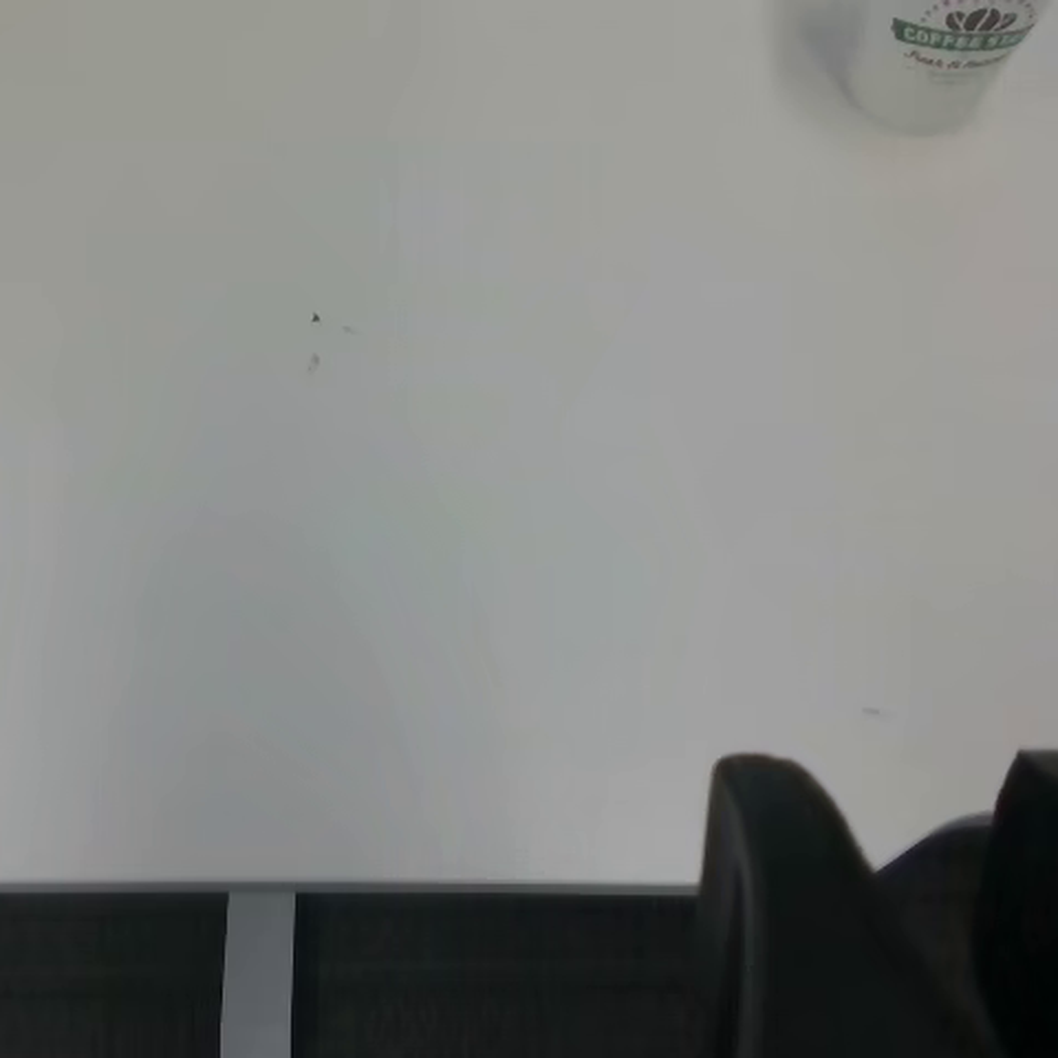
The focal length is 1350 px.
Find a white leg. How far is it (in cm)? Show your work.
Pixel: (258, 981)
Edge pixels: (223, 974), (291, 976)
Apparent span = sqrt((291 - 223)^2 + (976 - 974)^2) = 68 px
True span: about 6.2 cm
Depth = focal length * true span / apparent span = 1350 * 6.2 / 68 = 123.1 cm
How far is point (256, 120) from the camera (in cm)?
60.9
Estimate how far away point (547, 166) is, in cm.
59.4
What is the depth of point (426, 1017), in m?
1.244
